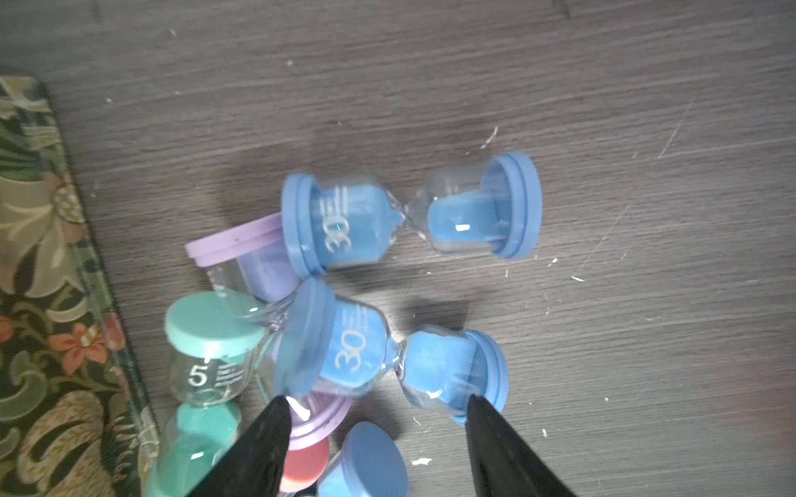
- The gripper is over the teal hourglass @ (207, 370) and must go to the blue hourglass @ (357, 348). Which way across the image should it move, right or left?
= right
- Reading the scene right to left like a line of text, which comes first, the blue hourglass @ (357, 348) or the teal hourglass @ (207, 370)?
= the blue hourglass
